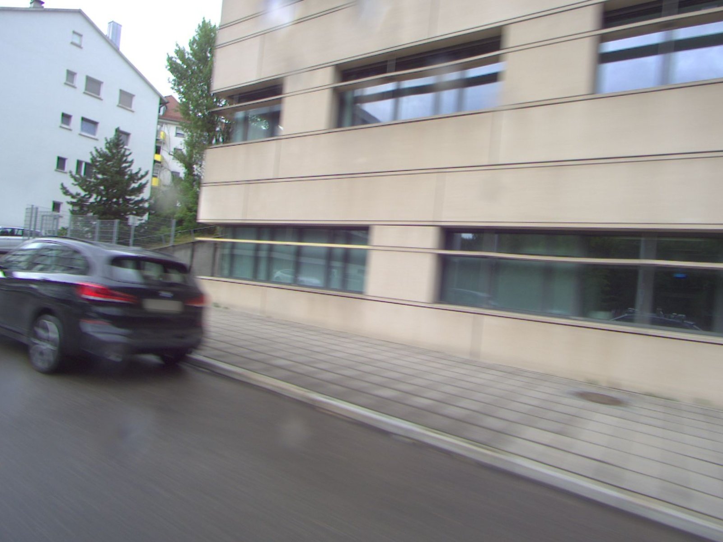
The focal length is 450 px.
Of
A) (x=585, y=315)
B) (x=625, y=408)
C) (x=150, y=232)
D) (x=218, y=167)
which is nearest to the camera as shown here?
(x=625, y=408)

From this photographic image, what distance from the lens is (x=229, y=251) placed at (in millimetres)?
15206

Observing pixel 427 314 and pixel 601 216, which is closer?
pixel 601 216

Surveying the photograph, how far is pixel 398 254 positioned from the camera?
1063cm

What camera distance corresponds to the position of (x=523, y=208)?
8.96m

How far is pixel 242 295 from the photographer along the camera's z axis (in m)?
13.8

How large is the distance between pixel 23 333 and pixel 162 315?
1726mm

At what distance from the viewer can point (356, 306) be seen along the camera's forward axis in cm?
1121

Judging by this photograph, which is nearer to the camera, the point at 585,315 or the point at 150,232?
the point at 585,315

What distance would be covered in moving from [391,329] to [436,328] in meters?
1.18

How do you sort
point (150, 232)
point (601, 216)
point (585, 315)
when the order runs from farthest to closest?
point (150, 232) → point (585, 315) → point (601, 216)

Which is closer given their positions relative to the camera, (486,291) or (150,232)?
(486,291)

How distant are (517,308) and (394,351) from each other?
2.83 meters

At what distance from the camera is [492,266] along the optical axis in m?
9.83

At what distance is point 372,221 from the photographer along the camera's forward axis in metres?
11.1

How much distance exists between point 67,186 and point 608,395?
34.0 metres

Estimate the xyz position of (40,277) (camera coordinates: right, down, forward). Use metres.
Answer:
(-4.74, 0.09, 6.87)

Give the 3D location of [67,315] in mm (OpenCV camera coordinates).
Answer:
(-3257, 482, 5125)

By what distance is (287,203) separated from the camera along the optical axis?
12.9 m

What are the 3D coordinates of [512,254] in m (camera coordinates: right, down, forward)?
(3.43, -0.36, 9.99)

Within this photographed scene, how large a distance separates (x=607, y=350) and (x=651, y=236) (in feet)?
7.00

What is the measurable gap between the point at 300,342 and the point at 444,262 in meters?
3.79

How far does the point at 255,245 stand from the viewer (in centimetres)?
1360
